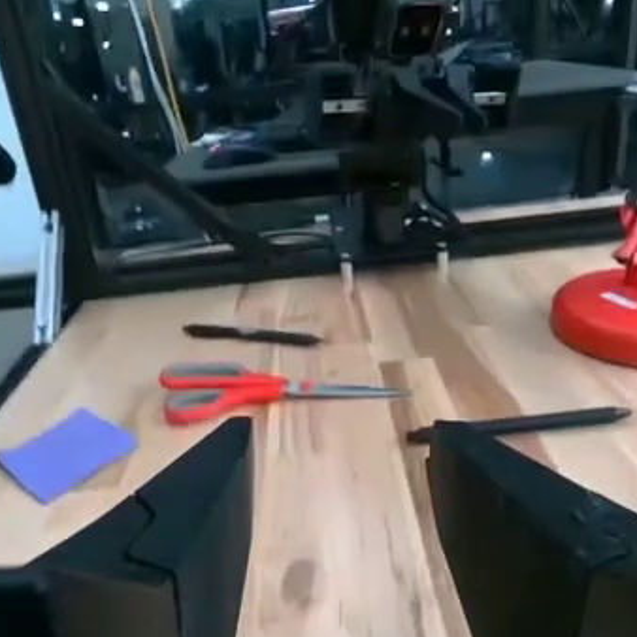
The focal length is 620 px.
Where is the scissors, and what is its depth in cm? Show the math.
Location: (213, 389)
Opposite edges: (171, 394), (364, 385)
Size in pixels = √((364 - 171)² + (394 - 385)²) = 193 px
Physical size ≈ 15.2 cm
Depth = focal length × physical size / size in pixels = 620 × 15.2 / 193 = 48.8 cm
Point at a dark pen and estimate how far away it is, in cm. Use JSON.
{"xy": [213, 332], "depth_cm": 58.4}
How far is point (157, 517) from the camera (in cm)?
7.0
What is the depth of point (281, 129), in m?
1.186
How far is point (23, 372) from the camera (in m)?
0.564
